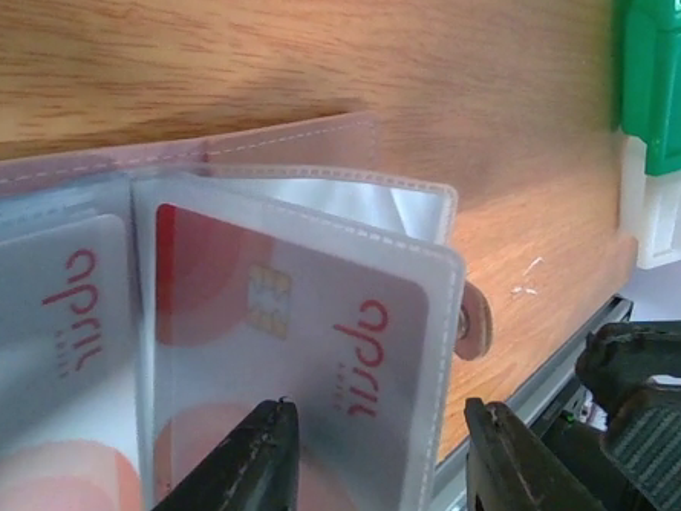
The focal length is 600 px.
- Is the surface at (599,481) nearer to the camera than the sleeved red-and-white credit card at (340,320), or the other way round?
- The sleeved red-and-white credit card at (340,320), by the look of it.
- what is distance of the surface at (455,22) to the camera
Report lengths in m.
- Somewhere near 0.181 m.
- depth check: the surface at (427,465) beyond the surface at (516,185)? Reply YES or NO.
- NO
